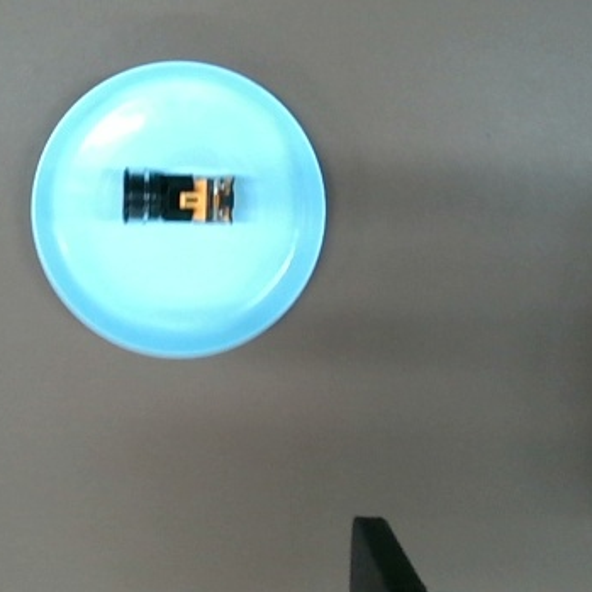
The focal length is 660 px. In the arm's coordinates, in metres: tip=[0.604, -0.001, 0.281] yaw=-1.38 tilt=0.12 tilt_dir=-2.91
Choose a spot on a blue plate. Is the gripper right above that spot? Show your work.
Blue plate: pixel (165, 289)
Where the gripper would land: (181, 310)
Error right in the picture ≈ -0.010 m
Error up in the picture ≈ 0.015 m
Picture right, in the arm's axes = (cos(yaw), sin(yaw)) = (cos(-1.38), sin(-1.38)) = (0.190, -0.982)
Picture up, in the arm's axes = (-sin(yaw), cos(yaw)) = (0.982, 0.190)
Move = error right · picture right + error up · picture up = -0.010 · (0.190, -0.982) + 0.015 · (0.982, 0.190) = (0.013, 0.013) m
New position = tip + move = (0.604, -0.001) + (0.013, 0.013) = (0.617, 0.012) m
Distance to move = √(0.013² + 0.013²) = 0.018 m
Lined up (within 0.02 m)? 0.018 < 0.02, so yes
